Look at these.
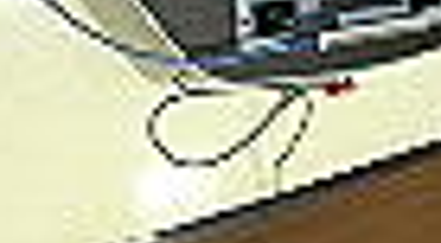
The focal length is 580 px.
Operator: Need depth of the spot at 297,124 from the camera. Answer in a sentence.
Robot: In camera coordinates, the spot at 297,124 has a depth of 95.8 cm.
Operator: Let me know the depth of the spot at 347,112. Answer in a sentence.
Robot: The distance from the camera to the spot at 347,112 comes out to 99.0 cm.
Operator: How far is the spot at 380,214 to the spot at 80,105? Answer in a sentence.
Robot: Measured in 3D, the distance from the spot at 380,214 to the spot at 80,105 is 63.2 cm.
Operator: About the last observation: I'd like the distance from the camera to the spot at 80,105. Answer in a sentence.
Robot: The z-distance from the camera to the spot at 80,105 is 80.7 cm.
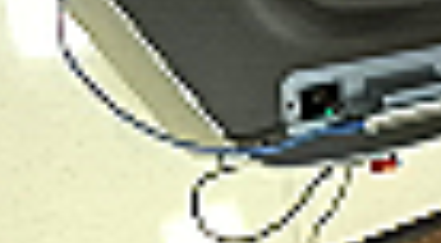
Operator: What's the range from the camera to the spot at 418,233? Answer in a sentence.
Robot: From where the picture was taken, the spot at 418,233 is about 105.5 cm away.
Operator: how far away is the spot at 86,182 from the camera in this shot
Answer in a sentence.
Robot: The range from the camera to the spot at 86,182 is 79.8 cm.
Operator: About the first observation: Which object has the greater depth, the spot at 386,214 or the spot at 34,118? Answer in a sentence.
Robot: Of the two, the spot at 386,214 and the spot at 34,118, the farther is the spot at 386,214.
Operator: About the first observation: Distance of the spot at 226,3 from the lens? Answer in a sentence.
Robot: From the look of it, the spot at 226,3 is 43.6 cm from the camera.
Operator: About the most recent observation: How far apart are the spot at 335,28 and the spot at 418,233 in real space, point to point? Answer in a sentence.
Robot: The distance of the spot at 335,28 from the spot at 418,233 is about 73.3 cm.
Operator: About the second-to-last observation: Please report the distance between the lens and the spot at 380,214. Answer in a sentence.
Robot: Along the camera's viewing axis, the spot at 380,214 is 113.0 cm out.
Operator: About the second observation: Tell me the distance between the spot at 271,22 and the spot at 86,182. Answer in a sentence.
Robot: Taking depth into account, the spot at 271,22 and the spot at 86,182 are 45.7 cm apart.
